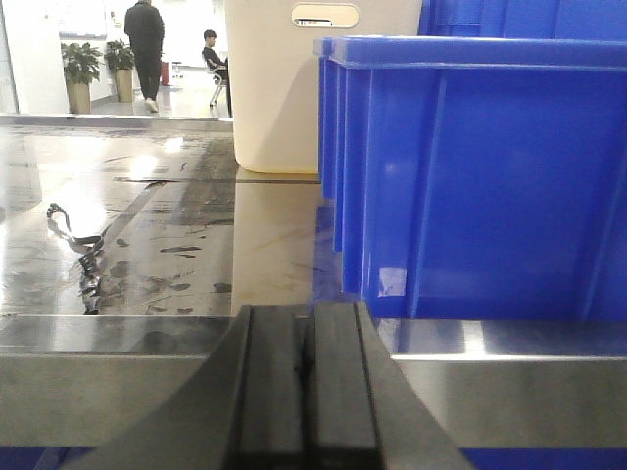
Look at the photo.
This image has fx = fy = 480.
Question: So how far away from us is point (466, 413) in this picture?
Answer: 25.2 centimeters

Question: Would the wet steel table located at (147, 235) be farther from the viewpoint than point (93, 335)?
Answer: Yes

Question: In this picture, how far from the camera is point (365, 145)?
Answer: 26.3 centimeters

